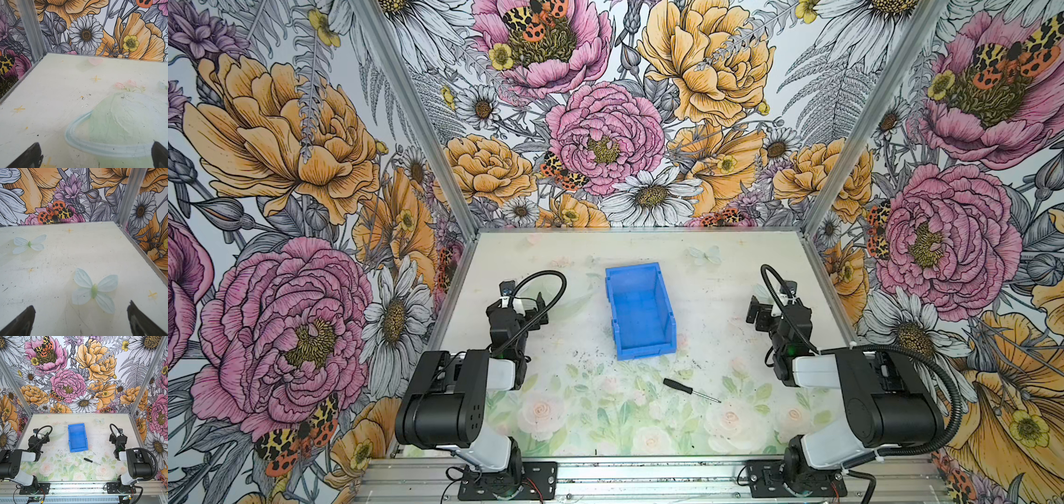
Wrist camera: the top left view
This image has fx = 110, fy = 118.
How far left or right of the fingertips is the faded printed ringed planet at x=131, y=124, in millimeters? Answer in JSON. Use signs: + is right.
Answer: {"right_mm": 72}
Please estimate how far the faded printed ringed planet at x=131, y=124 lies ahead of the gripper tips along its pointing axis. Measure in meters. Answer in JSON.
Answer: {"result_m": 0.109}
